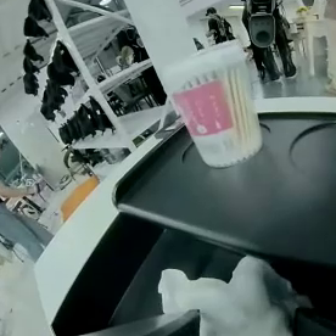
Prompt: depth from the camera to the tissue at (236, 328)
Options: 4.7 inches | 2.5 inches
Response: 2.5 inches

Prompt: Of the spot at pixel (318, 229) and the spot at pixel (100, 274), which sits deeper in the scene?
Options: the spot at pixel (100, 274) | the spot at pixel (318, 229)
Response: the spot at pixel (100, 274)

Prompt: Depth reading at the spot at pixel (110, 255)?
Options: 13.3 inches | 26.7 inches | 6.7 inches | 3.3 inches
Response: 6.7 inches

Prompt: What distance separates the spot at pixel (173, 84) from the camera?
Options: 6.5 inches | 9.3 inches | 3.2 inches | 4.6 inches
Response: 4.6 inches

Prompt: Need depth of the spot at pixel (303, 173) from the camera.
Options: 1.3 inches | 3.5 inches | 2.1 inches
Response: 3.5 inches

